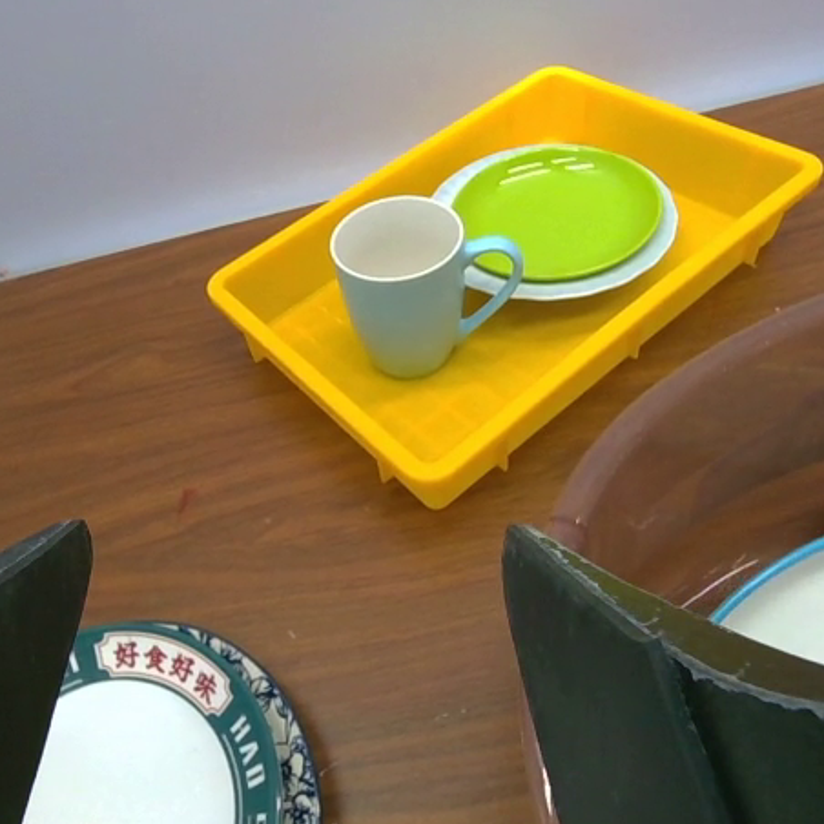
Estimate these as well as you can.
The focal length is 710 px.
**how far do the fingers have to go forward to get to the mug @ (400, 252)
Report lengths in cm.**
31.9

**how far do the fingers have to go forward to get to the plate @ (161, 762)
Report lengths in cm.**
3.4

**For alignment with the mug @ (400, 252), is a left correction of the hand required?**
No

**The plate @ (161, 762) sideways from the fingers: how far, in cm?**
8.0 left

